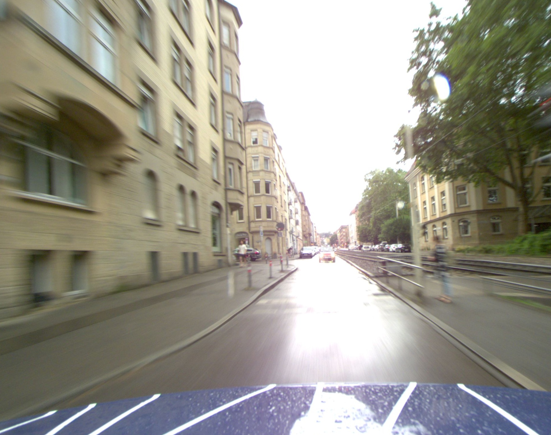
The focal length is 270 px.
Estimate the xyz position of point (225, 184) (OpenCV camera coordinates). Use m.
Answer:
(-3.12, -2.10, 19.41)

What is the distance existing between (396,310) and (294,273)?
360 inches

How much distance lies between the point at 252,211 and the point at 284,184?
1472 cm

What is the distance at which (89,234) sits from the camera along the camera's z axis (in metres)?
8.56

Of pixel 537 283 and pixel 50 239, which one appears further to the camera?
pixel 537 283

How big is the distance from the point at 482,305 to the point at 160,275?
37.0 feet

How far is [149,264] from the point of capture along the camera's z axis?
11.1 meters

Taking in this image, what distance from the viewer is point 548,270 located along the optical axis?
11849 mm

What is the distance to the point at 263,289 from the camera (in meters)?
9.75

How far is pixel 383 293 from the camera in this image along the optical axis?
385 inches

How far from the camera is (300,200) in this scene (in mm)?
78924

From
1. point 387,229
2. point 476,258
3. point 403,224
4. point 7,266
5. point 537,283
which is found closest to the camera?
point 7,266

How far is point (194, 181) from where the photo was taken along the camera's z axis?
1503 centimetres

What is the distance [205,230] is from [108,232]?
21.8 feet

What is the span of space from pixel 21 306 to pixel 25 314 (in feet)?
0.67

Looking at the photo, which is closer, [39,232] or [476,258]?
[39,232]

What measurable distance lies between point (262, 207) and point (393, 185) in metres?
43.8

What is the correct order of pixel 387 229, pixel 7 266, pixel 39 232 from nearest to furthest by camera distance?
pixel 7 266 → pixel 39 232 → pixel 387 229

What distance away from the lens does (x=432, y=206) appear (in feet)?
127

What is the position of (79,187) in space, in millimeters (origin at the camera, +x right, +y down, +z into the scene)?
(-5290, -743, 8770)

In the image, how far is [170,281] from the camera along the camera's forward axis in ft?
38.9

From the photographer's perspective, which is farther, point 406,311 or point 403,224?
point 403,224

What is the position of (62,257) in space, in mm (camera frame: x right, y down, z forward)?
(-5136, 1051, 7685)
